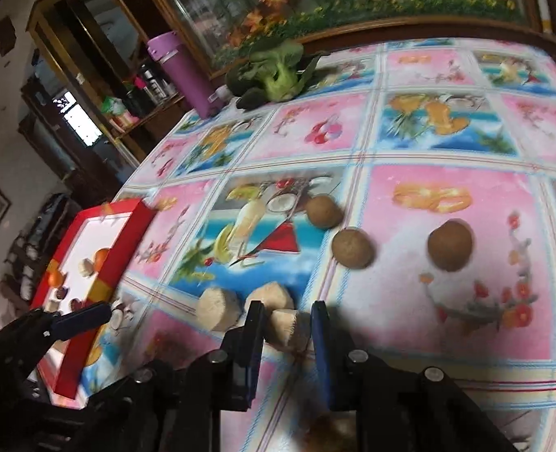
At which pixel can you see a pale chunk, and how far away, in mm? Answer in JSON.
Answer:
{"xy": [286, 328], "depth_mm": 106}

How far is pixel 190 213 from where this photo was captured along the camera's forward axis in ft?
0.80

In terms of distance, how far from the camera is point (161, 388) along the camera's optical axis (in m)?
0.06

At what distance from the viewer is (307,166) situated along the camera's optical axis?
207 mm

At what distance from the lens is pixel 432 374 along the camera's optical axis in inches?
2.31

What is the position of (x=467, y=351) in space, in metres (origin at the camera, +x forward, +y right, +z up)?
(0.077, 0.083, -0.054)

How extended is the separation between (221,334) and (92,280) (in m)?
0.24

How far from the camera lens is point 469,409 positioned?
0.04m

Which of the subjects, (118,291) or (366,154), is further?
(118,291)

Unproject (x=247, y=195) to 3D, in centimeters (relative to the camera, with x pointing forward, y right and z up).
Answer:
(21.7, -2.6, 2.7)

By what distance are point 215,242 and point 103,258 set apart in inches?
5.72

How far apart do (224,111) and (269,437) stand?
1.615 feet

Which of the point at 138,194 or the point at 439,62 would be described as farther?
the point at 138,194

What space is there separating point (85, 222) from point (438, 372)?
0.55 meters

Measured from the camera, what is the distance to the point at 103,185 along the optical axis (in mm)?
2928

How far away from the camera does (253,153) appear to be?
0.27 metres

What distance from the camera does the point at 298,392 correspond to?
0.328 feet

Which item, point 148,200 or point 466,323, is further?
point 148,200
